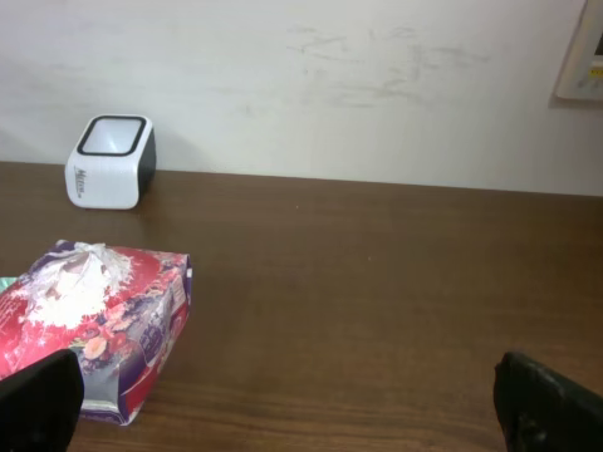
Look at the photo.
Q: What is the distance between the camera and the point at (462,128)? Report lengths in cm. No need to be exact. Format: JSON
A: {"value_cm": 58}
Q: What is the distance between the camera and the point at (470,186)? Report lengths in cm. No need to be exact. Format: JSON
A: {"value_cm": 63}
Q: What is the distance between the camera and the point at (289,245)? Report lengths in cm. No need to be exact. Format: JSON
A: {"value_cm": 46}
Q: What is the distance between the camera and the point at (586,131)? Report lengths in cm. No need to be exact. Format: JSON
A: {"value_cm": 58}
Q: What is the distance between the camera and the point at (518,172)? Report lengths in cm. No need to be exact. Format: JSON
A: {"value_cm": 61}
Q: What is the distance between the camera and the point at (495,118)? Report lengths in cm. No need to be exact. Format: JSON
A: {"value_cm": 57}
